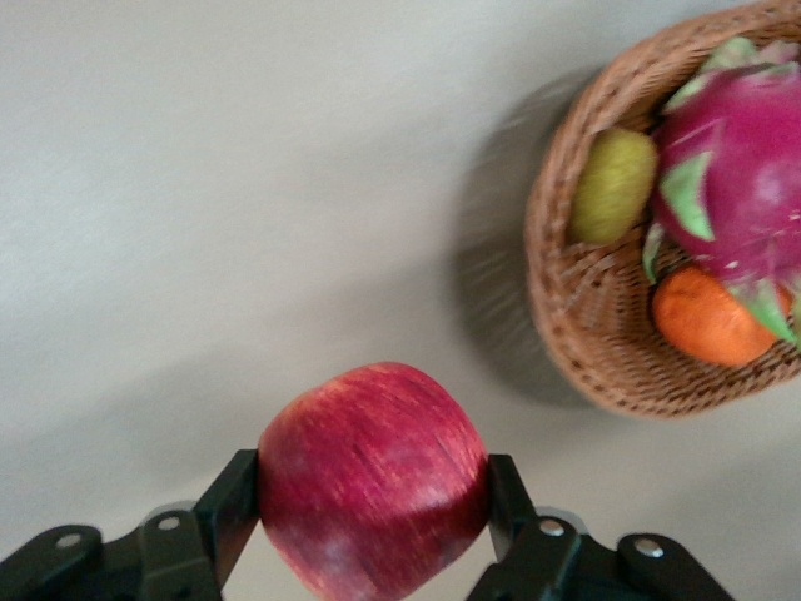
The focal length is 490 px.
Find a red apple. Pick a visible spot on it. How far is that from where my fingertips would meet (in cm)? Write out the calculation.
Where the fingertips would meet: at (373, 489), depth: about 16.4 cm
Red apple: at (373, 495), depth: about 12.4 cm
Ahead = object depth - fingertip depth = 12.4 - 16.4 = -4.0 cm
Right of the fingertips: about 0.2 cm
Down from the fingertips: about -1.4 cm
Total distance = sqrt(ahead^2 + right^2 + down^2) = sqrt((-4.0)^2 + 0.2^2 + (-1.4)^2) = 4.2 cm
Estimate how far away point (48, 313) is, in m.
0.267
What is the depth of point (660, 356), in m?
0.339
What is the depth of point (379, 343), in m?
0.323
